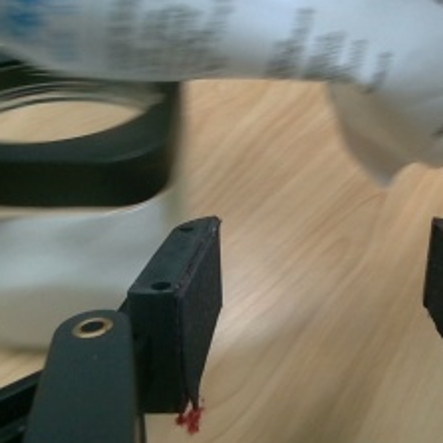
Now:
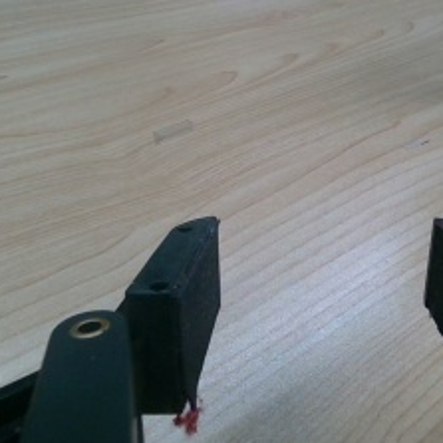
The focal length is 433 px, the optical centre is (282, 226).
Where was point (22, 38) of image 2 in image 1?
out of view
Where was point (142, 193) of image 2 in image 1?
out of view
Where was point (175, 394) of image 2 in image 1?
on the gripper
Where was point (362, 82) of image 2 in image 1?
out of view
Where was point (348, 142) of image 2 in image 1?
out of view
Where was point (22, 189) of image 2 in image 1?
out of view
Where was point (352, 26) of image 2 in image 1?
out of view
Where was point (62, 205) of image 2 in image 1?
out of view
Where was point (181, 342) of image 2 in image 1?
on the gripper
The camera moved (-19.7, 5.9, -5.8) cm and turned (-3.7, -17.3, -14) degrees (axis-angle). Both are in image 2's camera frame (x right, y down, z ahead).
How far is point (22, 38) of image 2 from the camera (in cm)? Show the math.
Match in image 1: out of view, so can't triangulate
Depth by eye ≈ 27.8 cm
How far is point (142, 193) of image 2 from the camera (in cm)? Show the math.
Match in image 1: out of view, so can't triangulate
Depth by eye ≈ 18.6 cm
